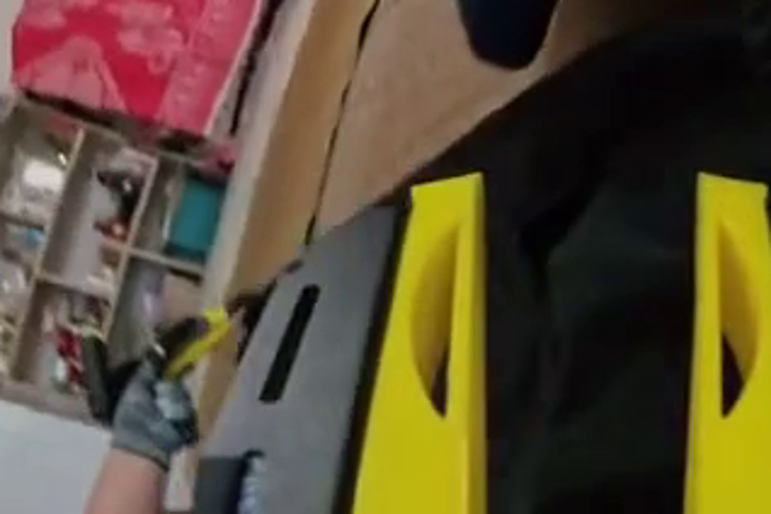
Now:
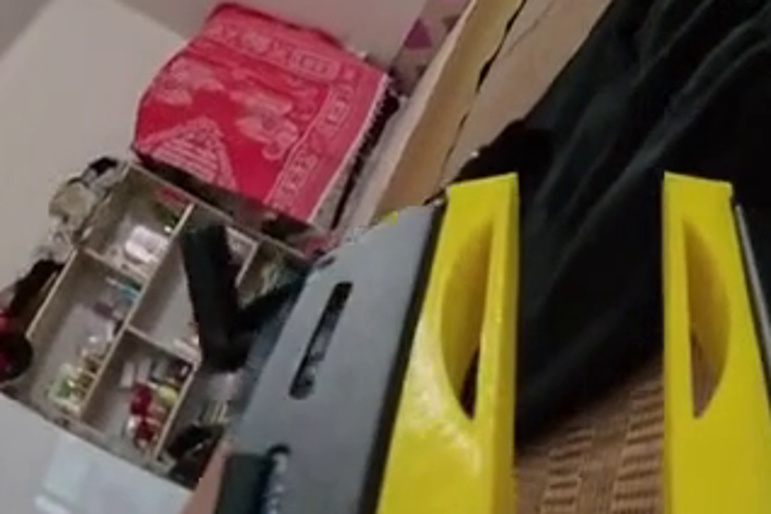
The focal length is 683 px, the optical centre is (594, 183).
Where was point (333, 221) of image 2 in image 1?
[231, 128]
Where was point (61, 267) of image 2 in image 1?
out of view
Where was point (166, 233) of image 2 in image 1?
[61, 166]
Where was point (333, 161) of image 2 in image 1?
[223, 64]
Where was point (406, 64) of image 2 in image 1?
out of view
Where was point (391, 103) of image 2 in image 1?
out of view
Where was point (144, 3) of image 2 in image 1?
out of view
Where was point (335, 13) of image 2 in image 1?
out of view
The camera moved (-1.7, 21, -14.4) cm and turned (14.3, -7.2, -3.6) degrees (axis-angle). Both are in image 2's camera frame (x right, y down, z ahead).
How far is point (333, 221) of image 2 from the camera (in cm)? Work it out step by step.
Same point in image 1: (231, 128)
Lens distortion: too large to triangulate
Depth ≈ 318.0 cm
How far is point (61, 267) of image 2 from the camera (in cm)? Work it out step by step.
Same point in image 1: out of view, so can't triangulate
Depth ≈ 267.0 cm
